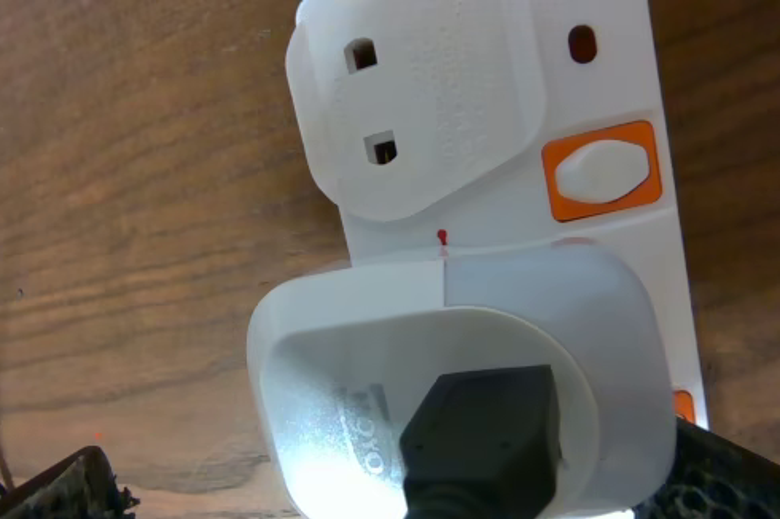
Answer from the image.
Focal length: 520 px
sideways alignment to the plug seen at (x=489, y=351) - right by 2 cm
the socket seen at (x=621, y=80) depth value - 9 cm
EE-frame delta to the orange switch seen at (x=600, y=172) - right by 5 cm; up by 5 cm; forward by 2 cm
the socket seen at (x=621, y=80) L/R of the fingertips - right
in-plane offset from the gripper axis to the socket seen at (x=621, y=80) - right by 5 cm; up by 7 cm
